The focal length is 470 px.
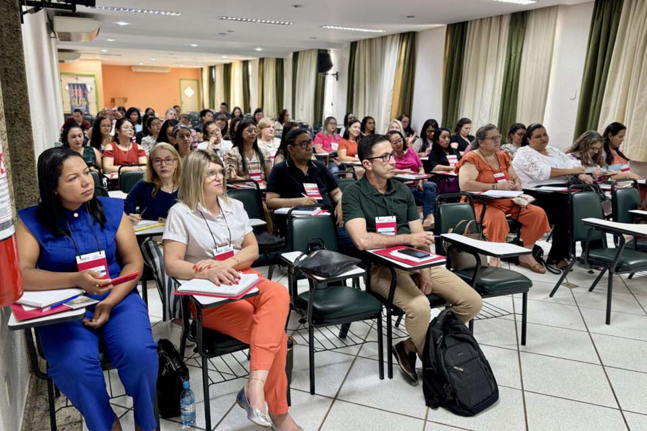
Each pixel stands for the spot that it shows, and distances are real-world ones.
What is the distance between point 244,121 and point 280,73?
455 inches

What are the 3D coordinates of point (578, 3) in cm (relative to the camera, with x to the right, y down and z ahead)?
(370, -308, 679)

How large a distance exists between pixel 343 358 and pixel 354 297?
497 millimetres

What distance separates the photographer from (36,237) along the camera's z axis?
1940 millimetres

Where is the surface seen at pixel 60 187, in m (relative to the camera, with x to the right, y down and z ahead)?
(-1.11, -0.12, 1.98)

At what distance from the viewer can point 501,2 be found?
22.1 feet

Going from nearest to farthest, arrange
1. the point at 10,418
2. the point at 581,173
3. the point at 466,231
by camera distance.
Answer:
the point at 10,418 → the point at 466,231 → the point at 581,173

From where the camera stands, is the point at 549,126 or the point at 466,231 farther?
the point at 549,126

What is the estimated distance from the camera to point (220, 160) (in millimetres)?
2559

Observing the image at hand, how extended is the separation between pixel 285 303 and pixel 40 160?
123cm

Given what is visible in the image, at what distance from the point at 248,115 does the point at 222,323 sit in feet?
43.1

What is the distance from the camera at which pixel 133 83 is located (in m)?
22.7

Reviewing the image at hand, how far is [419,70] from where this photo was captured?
33.1 ft

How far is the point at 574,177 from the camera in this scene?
4805 mm

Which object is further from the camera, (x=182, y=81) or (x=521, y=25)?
(x=182, y=81)

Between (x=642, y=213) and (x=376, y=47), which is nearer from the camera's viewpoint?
(x=642, y=213)

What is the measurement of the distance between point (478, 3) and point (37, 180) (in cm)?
652

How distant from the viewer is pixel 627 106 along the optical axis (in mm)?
6227

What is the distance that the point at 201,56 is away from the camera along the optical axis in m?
17.0

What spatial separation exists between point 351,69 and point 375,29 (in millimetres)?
2388

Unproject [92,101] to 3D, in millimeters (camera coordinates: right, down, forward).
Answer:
(-9675, -4788, 19625)

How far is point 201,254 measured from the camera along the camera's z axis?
2.38 m

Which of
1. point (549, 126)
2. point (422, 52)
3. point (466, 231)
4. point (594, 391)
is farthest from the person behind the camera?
point (422, 52)
